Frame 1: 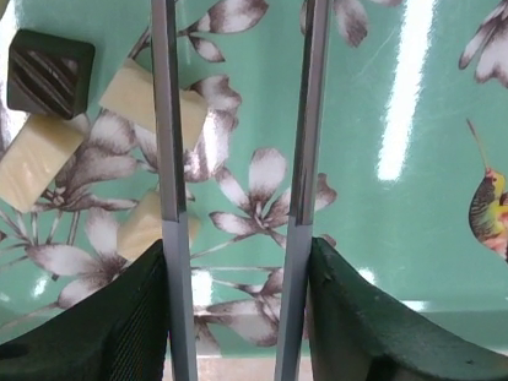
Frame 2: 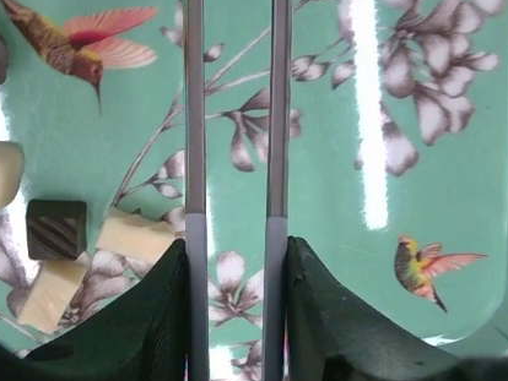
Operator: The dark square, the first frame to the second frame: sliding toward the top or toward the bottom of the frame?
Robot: toward the bottom
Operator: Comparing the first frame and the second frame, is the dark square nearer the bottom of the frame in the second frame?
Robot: yes
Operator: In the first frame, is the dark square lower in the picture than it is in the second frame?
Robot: no
